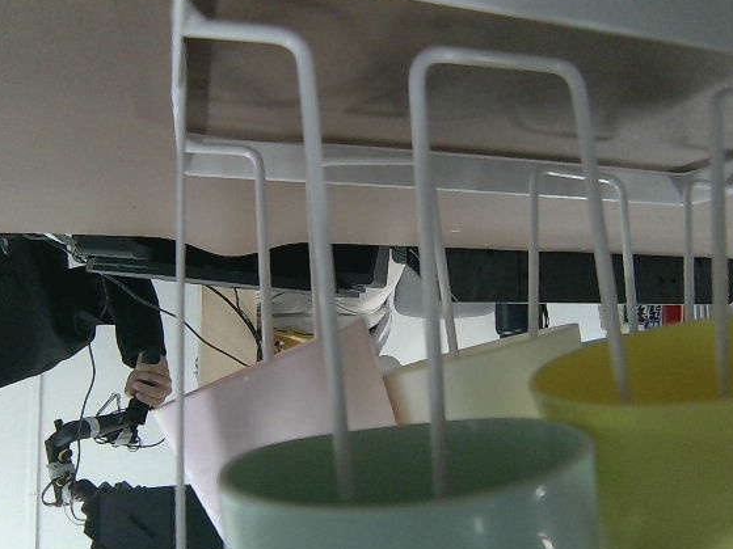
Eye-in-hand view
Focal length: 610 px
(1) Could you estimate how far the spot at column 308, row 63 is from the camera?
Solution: 13.4 centimeters.
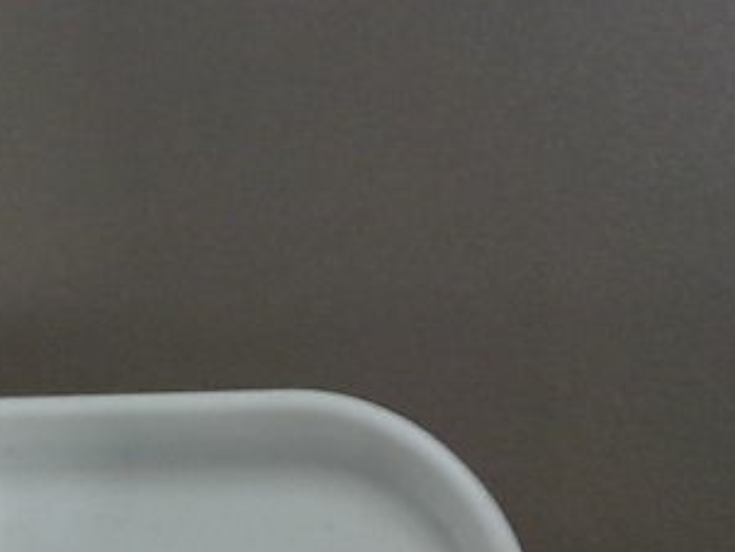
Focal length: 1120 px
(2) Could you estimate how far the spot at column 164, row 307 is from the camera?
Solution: 20.9 centimeters.
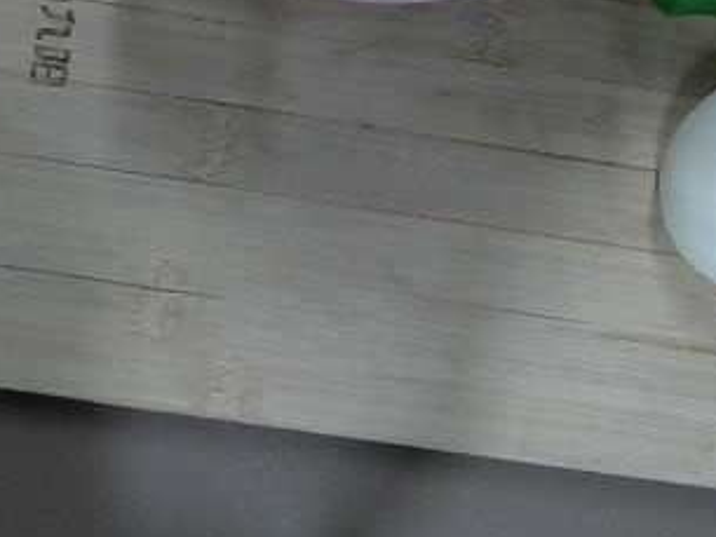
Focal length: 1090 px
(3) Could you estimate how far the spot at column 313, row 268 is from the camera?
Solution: 30.2 centimeters.
